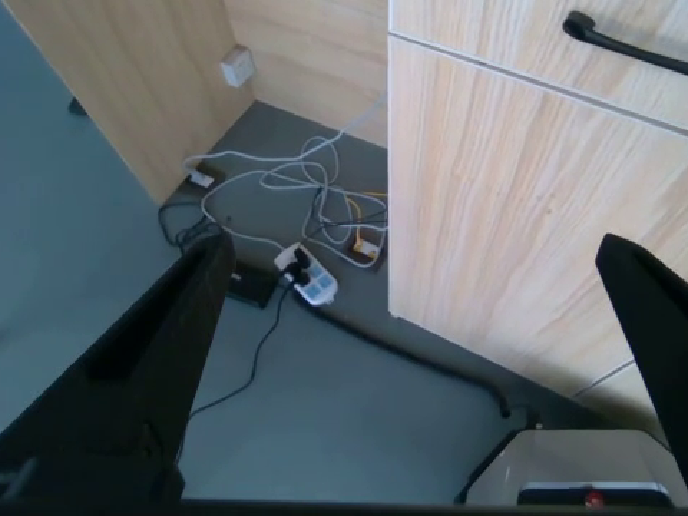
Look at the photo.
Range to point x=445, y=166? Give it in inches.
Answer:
I'd estimate 21.9 in.
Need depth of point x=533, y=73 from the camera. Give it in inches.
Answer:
Looks like 15.8 in.
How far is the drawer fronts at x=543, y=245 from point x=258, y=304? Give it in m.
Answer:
It's about 0.670 m.
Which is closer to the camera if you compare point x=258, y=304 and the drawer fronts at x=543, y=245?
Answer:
The drawer fronts at x=543, y=245 sits closer.
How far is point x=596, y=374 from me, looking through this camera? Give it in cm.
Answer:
Approximately 77.2 cm.
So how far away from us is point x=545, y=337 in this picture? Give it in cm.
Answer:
Looks like 76.1 cm.
